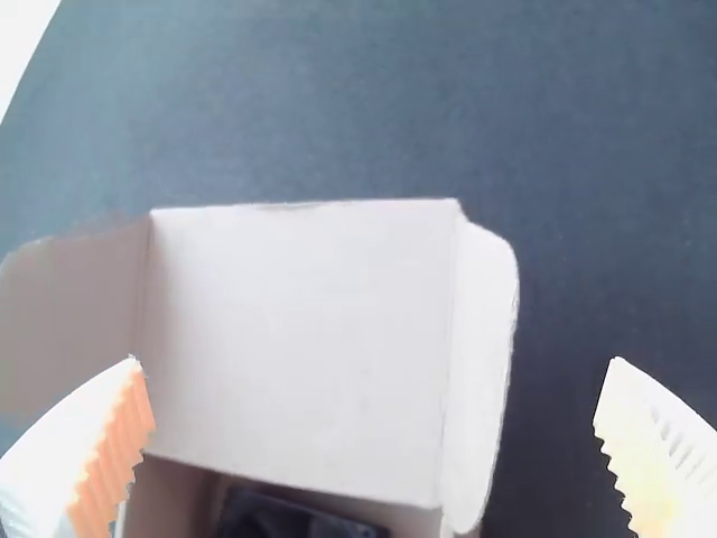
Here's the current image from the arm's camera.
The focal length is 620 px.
> whats closer to the camera the spot at (648, 297) or the spot at (189, 187)
the spot at (648, 297)
> Estimate how far the spot at (407, 126) lies from the spot at (648, 297) in the physical scene. Answer in metres.
~0.206 m
> How far back from the lens is the spot at (568, 191)? Answer in metres.
~0.370 m
> between the spot at (569, 186) and the spot at (18, 92) which is further from camera
the spot at (18, 92)
> Quick one: depth of the spot at (407, 126)? Answer in metres.
~0.427 m
> Give the depth of the spot at (584, 18) relative to the camera. Answer in metres.
~0.417 m
